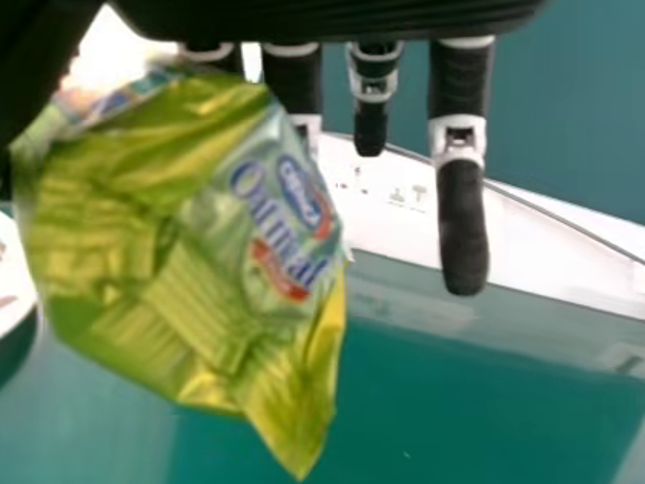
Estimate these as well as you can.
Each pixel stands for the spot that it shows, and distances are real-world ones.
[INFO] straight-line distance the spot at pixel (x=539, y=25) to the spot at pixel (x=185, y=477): 23.6 in
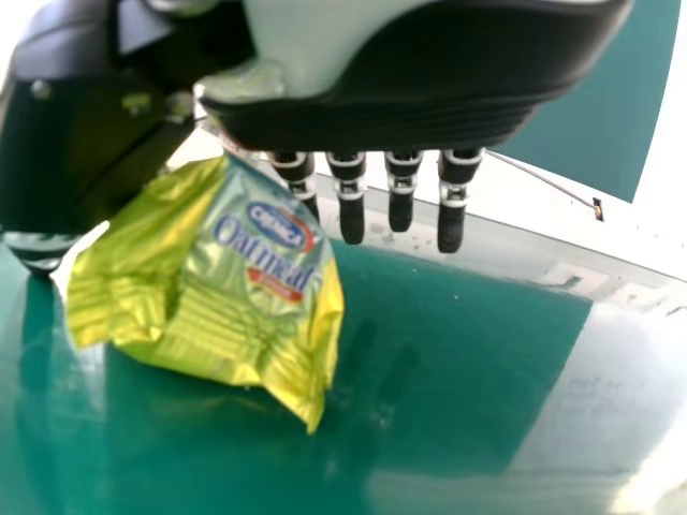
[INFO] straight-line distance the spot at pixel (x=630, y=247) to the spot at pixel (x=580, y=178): 6.0 in
